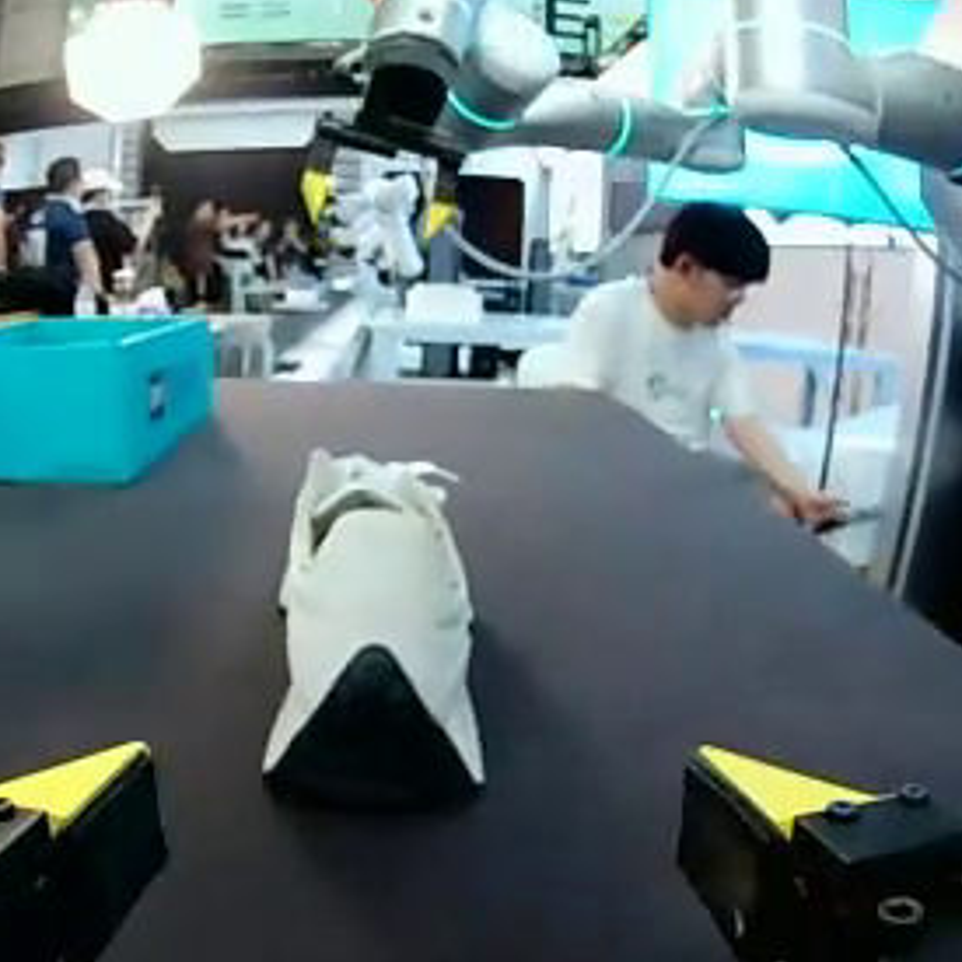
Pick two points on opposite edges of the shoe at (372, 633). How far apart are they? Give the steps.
Physical size ≈ 7.0 cm
Opposite edges: (288, 625), (465, 642)
Apparent size = √((465 - 288)² + (642 - 625)²) = 178 px
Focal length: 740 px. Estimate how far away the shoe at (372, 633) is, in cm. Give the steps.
Depth = focal length · physical size / apparent size = 740 · 7.0 / 178 = 29.1 cm
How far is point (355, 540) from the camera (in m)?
0.27
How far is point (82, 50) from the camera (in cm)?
418.6
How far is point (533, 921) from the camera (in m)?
0.23
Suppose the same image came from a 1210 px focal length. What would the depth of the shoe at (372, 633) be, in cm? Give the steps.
Depth = focal length · physical size / apparent size = 1210 · 7.0 / 178 = 47.6 cm
